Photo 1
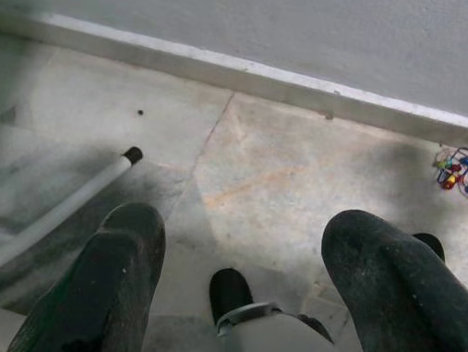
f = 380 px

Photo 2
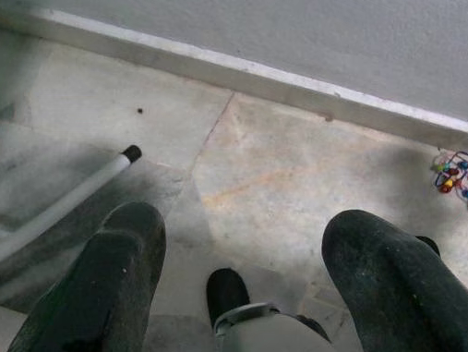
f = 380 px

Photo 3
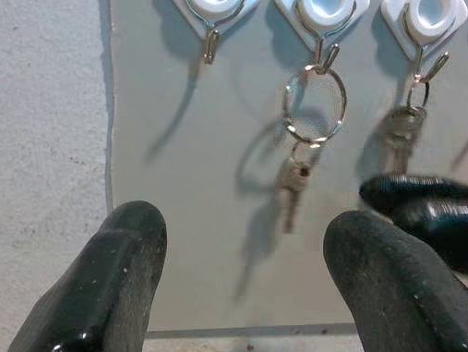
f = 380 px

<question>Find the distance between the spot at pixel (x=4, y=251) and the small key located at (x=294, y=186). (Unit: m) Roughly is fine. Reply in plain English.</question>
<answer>Roughly 0.18 meters.</answer>
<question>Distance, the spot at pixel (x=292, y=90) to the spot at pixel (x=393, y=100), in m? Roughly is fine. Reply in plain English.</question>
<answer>Looks like 0.07 meters.</answer>
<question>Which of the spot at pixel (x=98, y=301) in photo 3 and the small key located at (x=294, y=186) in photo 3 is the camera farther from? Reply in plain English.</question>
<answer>It would be the small key located at (x=294, y=186) in photo 3.</answer>
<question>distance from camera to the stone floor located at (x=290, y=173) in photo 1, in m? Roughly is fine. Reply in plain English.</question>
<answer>It's roughly 0.68 meters from the lens.</answer>
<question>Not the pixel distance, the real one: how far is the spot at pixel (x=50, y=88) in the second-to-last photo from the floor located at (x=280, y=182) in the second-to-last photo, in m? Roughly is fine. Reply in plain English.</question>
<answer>That's roughly 0.48 meters.</answer>
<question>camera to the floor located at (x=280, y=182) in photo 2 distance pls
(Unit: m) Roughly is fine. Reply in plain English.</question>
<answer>It's roughly 0.68 meters from the lens.</answer>
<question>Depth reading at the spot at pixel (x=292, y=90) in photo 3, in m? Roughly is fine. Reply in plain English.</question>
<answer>That's 0.22 meters.</answer>
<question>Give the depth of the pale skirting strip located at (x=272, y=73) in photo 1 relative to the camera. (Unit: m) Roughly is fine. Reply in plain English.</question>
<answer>I'd say 0.62 meters.</answer>
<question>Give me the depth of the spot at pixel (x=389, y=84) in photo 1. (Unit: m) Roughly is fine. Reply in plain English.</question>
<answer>Depth: 0.56 meters.</answer>
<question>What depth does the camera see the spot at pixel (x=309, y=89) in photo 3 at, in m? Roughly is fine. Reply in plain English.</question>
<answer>Estimated at 0.22 meters.</answer>
